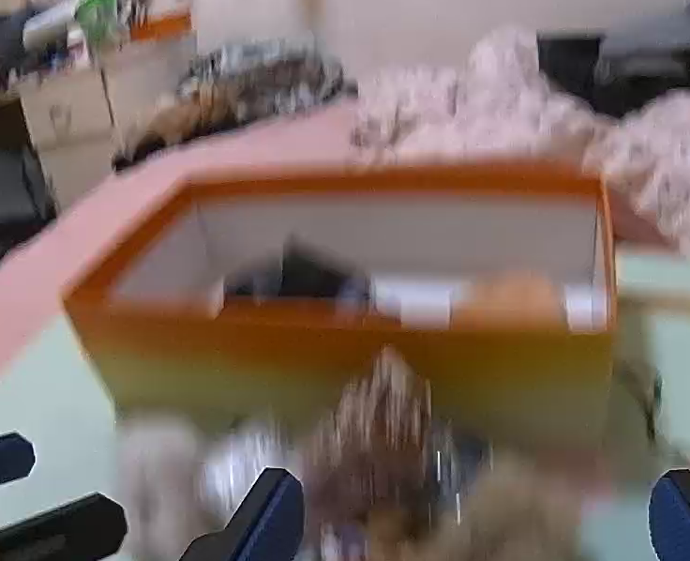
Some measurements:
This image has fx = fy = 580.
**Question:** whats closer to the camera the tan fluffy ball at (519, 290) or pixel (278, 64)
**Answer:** the tan fluffy ball at (519, 290)

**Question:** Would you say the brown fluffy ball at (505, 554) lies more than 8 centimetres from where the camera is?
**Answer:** yep

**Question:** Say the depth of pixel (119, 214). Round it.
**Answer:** 108 centimetres

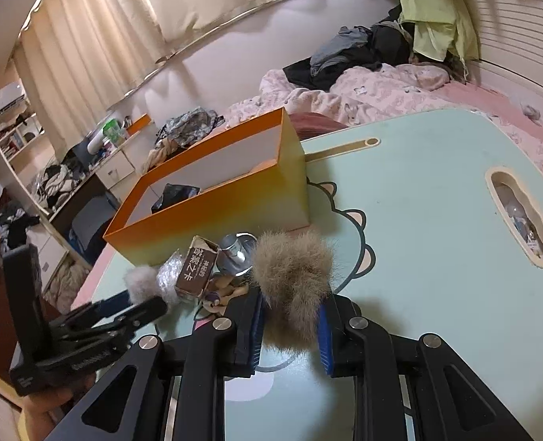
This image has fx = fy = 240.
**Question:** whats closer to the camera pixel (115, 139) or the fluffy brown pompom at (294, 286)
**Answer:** the fluffy brown pompom at (294, 286)

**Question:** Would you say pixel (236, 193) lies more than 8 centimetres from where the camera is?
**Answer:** yep

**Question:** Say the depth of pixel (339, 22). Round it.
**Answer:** 95 centimetres

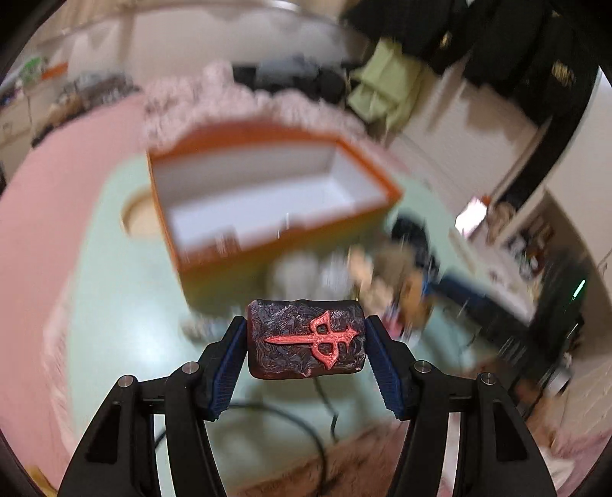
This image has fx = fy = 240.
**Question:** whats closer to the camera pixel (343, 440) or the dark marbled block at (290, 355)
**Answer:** the dark marbled block at (290, 355)

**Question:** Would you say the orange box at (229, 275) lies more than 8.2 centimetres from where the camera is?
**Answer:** yep

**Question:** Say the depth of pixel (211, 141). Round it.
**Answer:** 19 centimetres

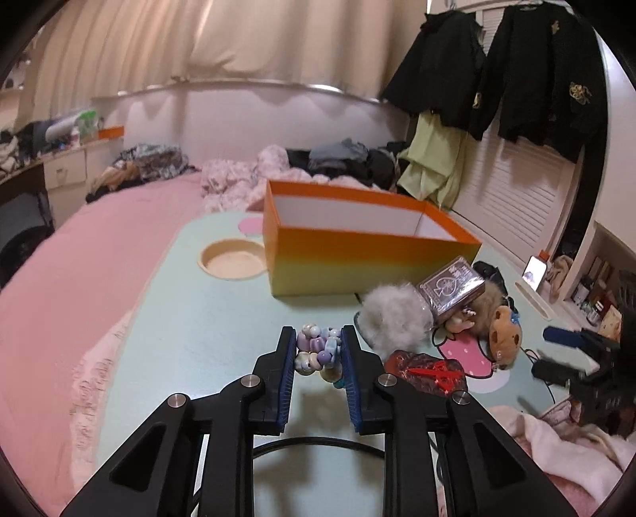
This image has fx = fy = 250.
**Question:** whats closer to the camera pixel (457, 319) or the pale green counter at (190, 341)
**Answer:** the pale green counter at (190, 341)

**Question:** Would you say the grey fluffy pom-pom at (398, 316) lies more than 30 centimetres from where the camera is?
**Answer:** nope

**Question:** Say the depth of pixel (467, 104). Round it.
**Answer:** 67 centimetres

